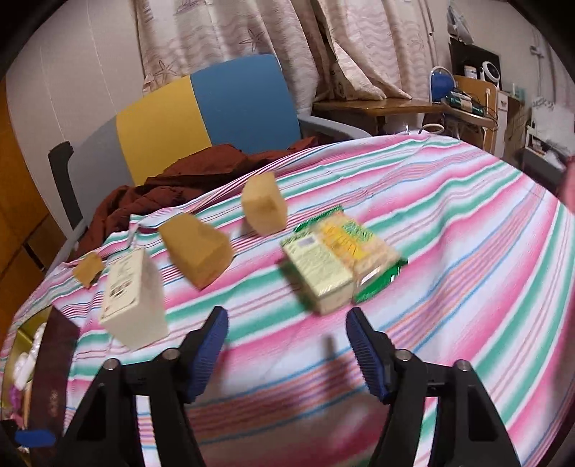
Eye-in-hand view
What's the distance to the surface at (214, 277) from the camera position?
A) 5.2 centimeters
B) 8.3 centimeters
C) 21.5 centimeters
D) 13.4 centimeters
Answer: C)
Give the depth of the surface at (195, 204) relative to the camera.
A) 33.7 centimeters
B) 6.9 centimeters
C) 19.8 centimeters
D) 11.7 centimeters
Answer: A)
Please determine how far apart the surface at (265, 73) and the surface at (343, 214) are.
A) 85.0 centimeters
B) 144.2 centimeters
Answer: A)
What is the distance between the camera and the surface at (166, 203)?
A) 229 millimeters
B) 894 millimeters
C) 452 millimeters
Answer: C)
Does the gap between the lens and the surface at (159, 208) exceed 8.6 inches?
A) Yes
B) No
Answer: A)
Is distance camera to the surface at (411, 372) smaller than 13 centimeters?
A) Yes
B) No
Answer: A)
